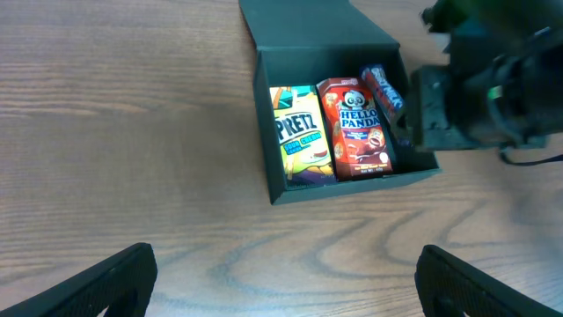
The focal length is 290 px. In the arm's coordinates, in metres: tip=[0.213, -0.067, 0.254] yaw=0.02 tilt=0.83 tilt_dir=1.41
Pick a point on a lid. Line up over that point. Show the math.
Lid: pixel (290, 23)
Going straight down, the gripper lands at: (239, 263)
Error right in the image ≈ 0.052 m
Error up in the image ≈ 0.326 m
Image right, in the arm's axes = (cos(yaw), sin(yaw)) = (cos(0.02), sin(0.02)) = (1.000, 0.020)
Image up, in the arm's axes = (-sin(yaw), cos(yaw)) = (-0.020, 1.000)
Move = error right * image right + error up * image up = 0.052 * (1.000, 0.020) + 0.326 * (-0.020, 1.000) = (0.045, 0.327) m
Target = tip + move = (0.213, -0.067) + (0.045, 0.327) = (0.258, 0.260) m
Distance to move = sqrt(0.045^2 + 0.327^2) = 0.330 m
Lined up to begin with (within 0.02 m)? 0.330 >= 0.02, so no
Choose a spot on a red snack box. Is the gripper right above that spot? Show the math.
Red snack box: pixel (362, 161)
Going straight down, the gripper lands at: (239, 263)
Error right in the image ≈ 0.145 m
Error up in the image ≈ 0.122 m
Image right, in the arm's axes = (cos(yaw), sin(yaw)) = (cos(0.02), sin(0.02)) = (1.000, 0.020)
Image up, in the arm's axes = (-sin(yaw), cos(yaw)) = (-0.020, 1.000)
Move = error right * image right + error up * image up = 0.145 * (1.000, 0.020) + 0.122 * (-0.020, 1.000) = (0.143, 0.125) m
Target = tip + move = (0.213, -0.067) + (0.143, 0.125) = (0.356, 0.058) m
Distance to move = sqrt(0.143^2 + 0.125^2) = 0.190 m
Lined up (within 0.02 m)? 0.190 >= 0.02, so no
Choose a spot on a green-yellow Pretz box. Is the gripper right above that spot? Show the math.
Green-yellow Pretz box: pixel (300, 127)
Going straight down, the gripper lands at: (239, 263)
Error right in the image ≈ 0.068 m
Error up in the image ≈ 0.170 m
Image right, in the arm's axes = (cos(yaw), sin(yaw)) = (cos(0.02), sin(0.02)) = (1.000, 0.020)
Image up, in the arm's axes = (-sin(yaw), cos(yaw)) = (-0.020, 1.000)
Move = error right * image right + error up * image up = 0.068 * (1.000, 0.020) + 0.170 * (-0.020, 1.000) = (0.065, 0.171) m
Target = tip + move = (0.213, -0.067) + (0.065, 0.171) = (0.278, 0.104) m
Distance to move = sqrt(0.065^2 + 0.171^2) = 0.183 m
Lined up (within 0.02 m)? 0.183 >= 0.02, so no
